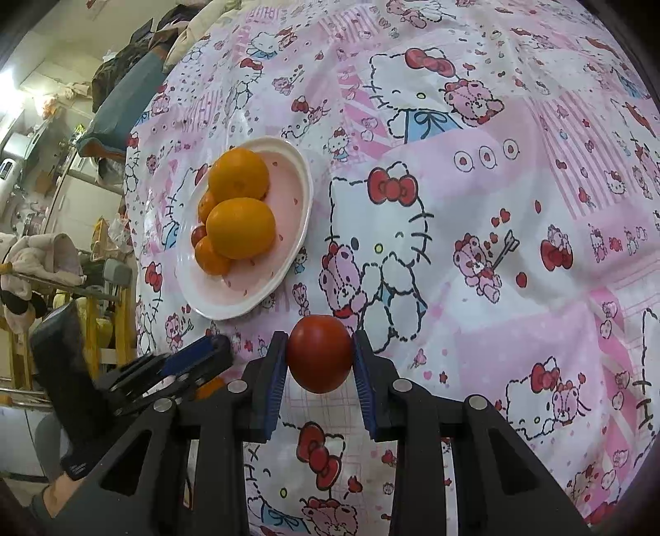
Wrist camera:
<question>The spot at (199, 270) is it farther from camera than the rack at (103, 294)?</question>
<answer>No.</answer>
<question>Please give distance of the red tomato at (319, 352) from the soft pink-and-white cartoon-print cloth at (474, 206).</question>
<answer>Looks like 14.3 cm.</answer>
<question>So how far away from us is the white-rimmed pink plate at (297, 173) in this picture?</question>
<answer>Approximately 22.4 cm.</answer>
<question>Distance of the white-rimmed pink plate at (297, 173) relative to the spot at (149, 285)?</question>
<answer>My estimate is 25.6 cm.</answer>
<question>Pick the farther one: the spot at (429, 416) or the red tomato at (319, 352).</question>
<answer>The red tomato at (319, 352) is further away.</answer>
<question>Tell me the distance from the camera to the soft pink-and-white cartoon-print cloth at (474, 206).</question>
<answer>About 15.0 cm from the camera.</answer>
